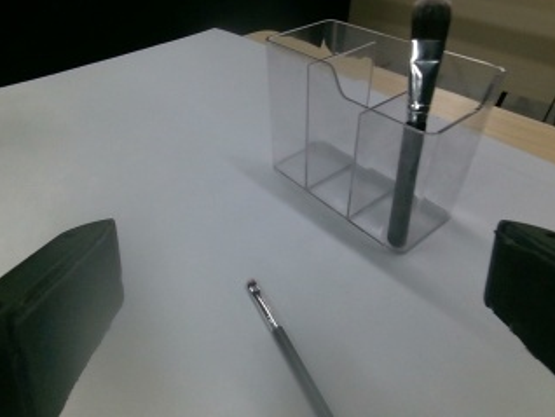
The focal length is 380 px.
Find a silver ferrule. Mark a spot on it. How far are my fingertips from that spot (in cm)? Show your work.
Where the fingertips would meet: at (297, 228), depth ≈ 11.2 cm
Silver ferrule: at (426, 54), depth ≈ 20.9 cm
Ahead = object depth − fingertip depth = 20.9 − 11.2 = 9.7 cm
Right of the fingertips ≈ 7.9 cm
Down from the fingertips ≈ -9.1 cm
Total distance = √(ahead² + right² + down²) = √(9.7² + 7.9² + (-9.1)²) = 15.5 cm
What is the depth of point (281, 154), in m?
0.285
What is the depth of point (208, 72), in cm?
45.9
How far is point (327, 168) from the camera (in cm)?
24.6
